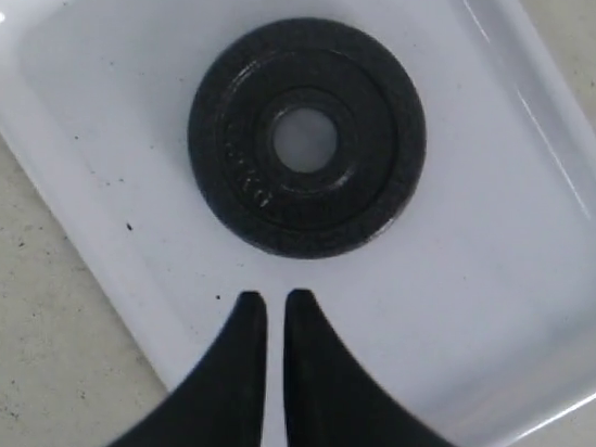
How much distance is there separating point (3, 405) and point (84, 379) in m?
0.038

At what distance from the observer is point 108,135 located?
216 millimetres

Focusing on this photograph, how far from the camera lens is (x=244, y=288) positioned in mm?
226

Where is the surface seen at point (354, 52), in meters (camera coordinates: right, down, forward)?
(0.021, -0.064, 0.197)

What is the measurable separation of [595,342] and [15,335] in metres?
0.242

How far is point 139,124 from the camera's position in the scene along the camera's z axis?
0.705 feet

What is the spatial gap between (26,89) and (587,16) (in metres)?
0.226

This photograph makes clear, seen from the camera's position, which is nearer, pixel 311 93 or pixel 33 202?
pixel 311 93

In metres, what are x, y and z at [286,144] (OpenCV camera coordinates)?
(-0.005, -0.031, 0.212)

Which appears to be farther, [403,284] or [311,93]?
[403,284]

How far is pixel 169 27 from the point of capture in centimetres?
20.9

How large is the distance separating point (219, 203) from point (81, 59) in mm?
82

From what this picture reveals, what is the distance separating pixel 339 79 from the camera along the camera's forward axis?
20.0 cm

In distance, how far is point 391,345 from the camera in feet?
0.757

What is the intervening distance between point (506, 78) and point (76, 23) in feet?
0.567

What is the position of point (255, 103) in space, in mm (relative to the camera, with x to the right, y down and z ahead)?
(-16, -46, 201)

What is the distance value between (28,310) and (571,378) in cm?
22.8

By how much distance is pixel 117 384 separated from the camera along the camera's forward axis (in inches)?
9.28

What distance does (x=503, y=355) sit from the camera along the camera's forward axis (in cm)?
23.1

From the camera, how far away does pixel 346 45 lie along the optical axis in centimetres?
19.6
